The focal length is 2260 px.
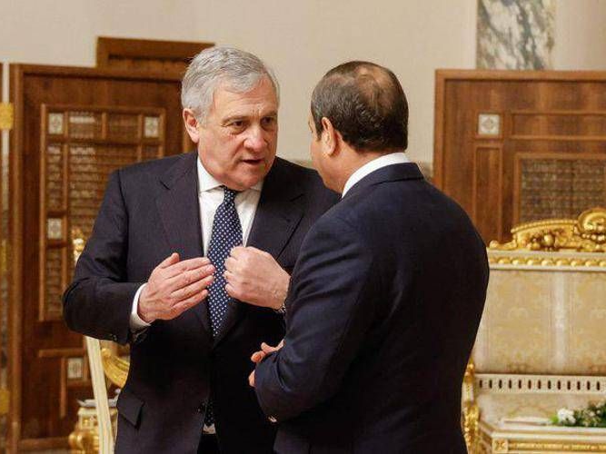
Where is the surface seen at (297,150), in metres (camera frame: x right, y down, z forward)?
(-0.04, -0.57, 16.84)

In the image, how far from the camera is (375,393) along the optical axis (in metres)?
3.99

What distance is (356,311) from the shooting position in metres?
3.87

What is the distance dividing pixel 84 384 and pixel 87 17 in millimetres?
4429

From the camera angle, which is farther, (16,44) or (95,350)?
(16,44)

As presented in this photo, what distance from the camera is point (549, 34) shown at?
1369cm

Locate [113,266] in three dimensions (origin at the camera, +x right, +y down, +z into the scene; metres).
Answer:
(-0.43, 0.09, 5.14)

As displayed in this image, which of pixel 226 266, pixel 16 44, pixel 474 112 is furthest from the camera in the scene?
pixel 16 44

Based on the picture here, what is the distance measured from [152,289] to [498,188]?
7542 mm

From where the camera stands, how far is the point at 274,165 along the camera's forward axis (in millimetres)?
5355

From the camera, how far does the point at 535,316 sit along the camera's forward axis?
991cm

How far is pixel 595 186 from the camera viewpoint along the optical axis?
39.7 ft

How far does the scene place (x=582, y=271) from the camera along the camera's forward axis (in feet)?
32.3

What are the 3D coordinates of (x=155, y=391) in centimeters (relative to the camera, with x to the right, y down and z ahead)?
(-33, 37, 501)

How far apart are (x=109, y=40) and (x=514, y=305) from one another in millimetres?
7221

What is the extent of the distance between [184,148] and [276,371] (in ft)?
30.0

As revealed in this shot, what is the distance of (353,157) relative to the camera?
4.16m

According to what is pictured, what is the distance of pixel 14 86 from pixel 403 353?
872 cm

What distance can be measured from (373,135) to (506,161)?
8020 millimetres

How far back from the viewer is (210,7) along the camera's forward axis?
17197 mm

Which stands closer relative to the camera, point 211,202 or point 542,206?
point 211,202

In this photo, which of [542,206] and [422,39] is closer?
[542,206]

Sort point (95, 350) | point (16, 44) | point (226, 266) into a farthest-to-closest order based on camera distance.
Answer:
1. point (16, 44)
2. point (95, 350)
3. point (226, 266)
